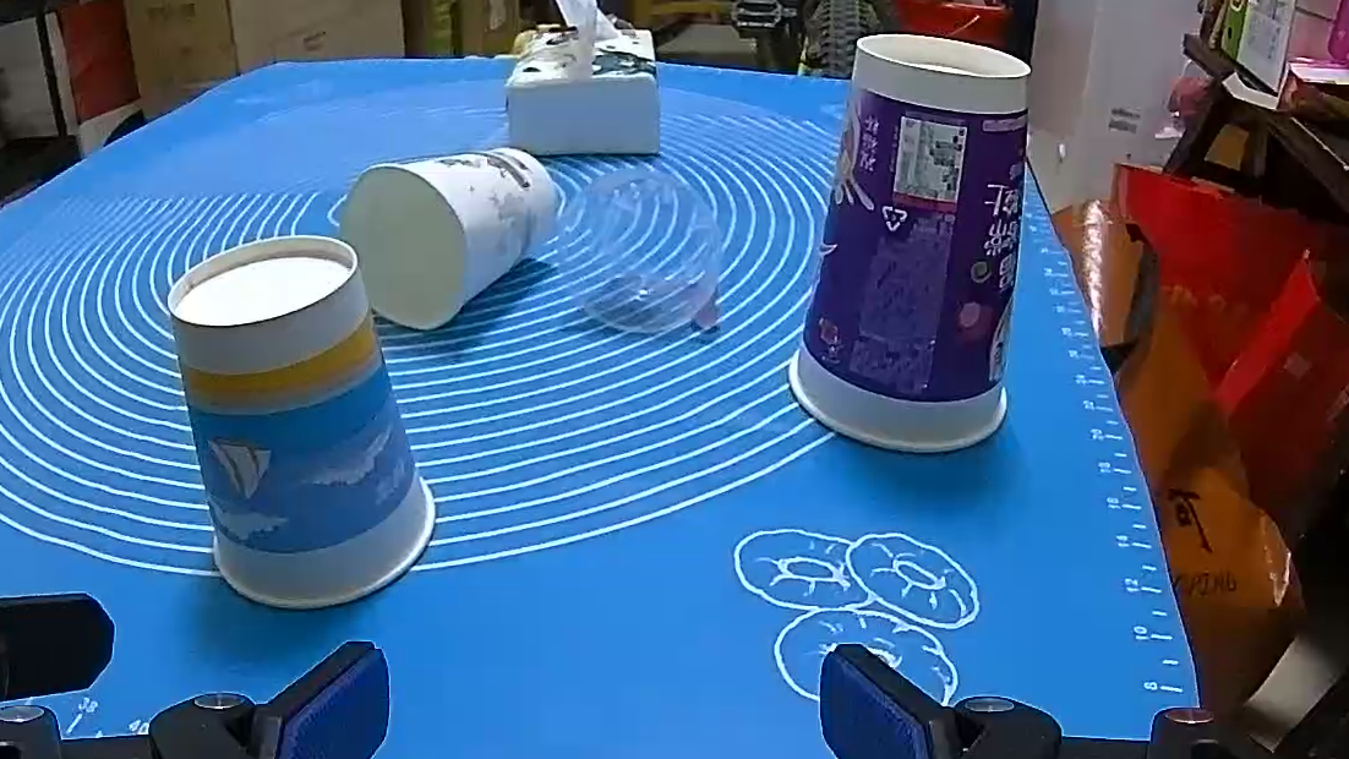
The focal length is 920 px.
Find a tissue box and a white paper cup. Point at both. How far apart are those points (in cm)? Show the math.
Tissue box: at (610, 110), depth ≈ 50.4 cm
White paper cup: at (317, 497), depth ≈ 22.5 cm
Gap across the image ≈ 22.1 cm
Depth gap = 50.4 - 22.5 = 27.9 cm
Distance = sqrt(gap across the image^2 + depth gap^2) = sqrt(22.1^2 + 27.9^2) = 35.6 cm
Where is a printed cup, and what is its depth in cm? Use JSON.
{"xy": [902, 354], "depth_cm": 27.6}
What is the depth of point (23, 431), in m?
0.312
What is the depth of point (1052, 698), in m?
0.208
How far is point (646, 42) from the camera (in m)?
0.559
